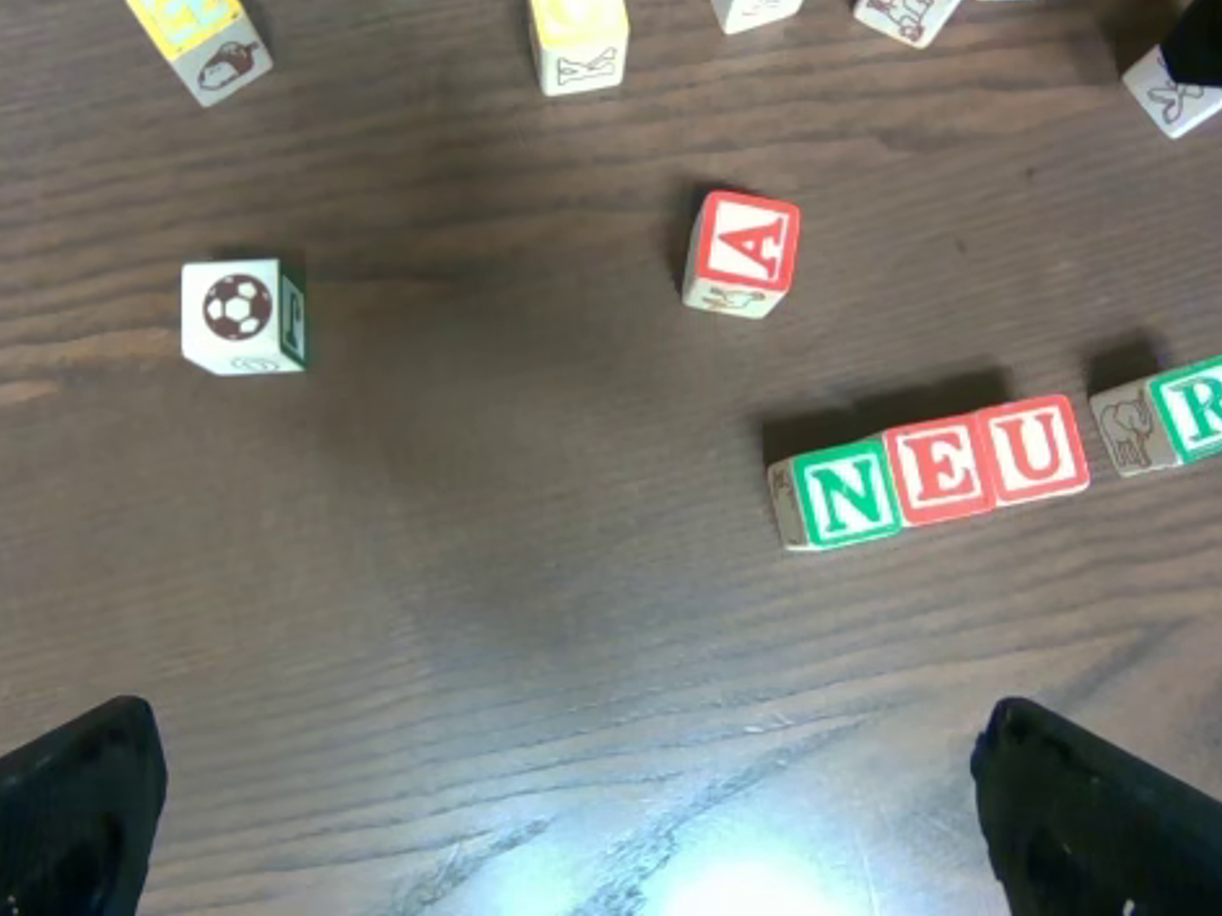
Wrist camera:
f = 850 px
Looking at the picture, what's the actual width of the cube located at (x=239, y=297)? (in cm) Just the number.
3.7
